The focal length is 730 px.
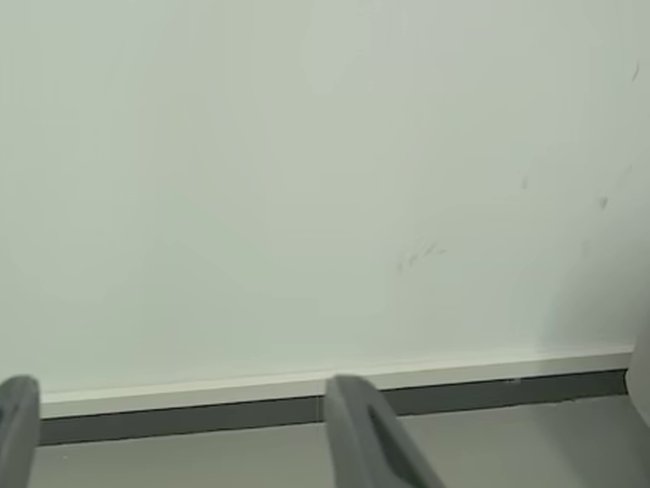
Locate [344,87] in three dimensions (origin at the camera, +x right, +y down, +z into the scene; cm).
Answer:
(1.4, -13.8, 69.4)

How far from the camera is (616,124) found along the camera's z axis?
781 millimetres

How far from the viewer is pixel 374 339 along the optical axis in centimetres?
81.0

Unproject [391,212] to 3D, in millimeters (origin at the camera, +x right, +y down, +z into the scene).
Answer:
(64, -29, 755)

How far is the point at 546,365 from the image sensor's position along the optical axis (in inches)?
34.27

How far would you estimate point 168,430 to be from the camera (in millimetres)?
787

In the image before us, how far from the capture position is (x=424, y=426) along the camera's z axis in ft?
2.776

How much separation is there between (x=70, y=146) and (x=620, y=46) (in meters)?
0.507

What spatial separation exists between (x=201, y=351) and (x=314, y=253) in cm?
15.7

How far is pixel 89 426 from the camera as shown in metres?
0.758

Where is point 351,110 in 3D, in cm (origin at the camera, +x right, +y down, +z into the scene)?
(2.2, -11.9, 70.4)

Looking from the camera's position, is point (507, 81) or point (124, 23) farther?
point (507, 81)

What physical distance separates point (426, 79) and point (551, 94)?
0.124 metres

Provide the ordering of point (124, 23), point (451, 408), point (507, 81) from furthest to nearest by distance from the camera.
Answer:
1. point (451, 408)
2. point (507, 81)
3. point (124, 23)

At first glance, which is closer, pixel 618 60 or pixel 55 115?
pixel 55 115

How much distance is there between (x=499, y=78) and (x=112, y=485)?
0.547 metres

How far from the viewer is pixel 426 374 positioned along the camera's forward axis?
83.4 centimetres

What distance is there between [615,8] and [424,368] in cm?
38.5

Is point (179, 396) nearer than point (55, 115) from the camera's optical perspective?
No

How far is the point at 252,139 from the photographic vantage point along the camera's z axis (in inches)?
27.06

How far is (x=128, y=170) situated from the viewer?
667 mm

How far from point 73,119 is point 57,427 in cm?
33.7

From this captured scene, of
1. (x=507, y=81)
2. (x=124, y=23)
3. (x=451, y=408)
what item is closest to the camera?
(x=124, y=23)
